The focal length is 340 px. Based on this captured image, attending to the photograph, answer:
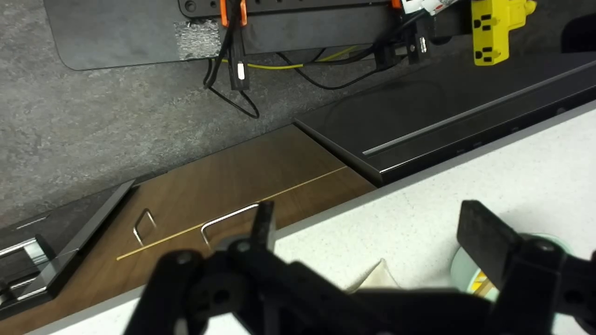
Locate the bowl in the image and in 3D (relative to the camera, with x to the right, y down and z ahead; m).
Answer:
(460,267), at (0.221, 0.136, 0.468)

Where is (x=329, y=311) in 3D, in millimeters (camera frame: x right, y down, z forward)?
(7, 34, 80)

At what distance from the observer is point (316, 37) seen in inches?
17.27

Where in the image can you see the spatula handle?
(484, 287)

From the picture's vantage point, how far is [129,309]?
44.1cm

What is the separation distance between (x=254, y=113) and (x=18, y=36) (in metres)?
0.762

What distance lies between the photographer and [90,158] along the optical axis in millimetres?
1200

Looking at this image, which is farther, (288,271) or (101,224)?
(101,224)

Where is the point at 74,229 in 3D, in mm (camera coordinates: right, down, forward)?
(-535, 146, 814)

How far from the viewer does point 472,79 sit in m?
0.875

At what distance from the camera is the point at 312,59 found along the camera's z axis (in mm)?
1260

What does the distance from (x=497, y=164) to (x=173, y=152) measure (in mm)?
1073

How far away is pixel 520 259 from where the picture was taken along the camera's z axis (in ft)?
0.331

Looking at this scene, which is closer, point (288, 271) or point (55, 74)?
point (288, 271)

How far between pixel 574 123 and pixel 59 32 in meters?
0.682

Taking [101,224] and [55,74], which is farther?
[55,74]

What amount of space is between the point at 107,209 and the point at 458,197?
0.822 m

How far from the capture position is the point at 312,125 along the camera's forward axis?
987mm

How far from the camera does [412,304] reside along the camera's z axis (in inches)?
3.57
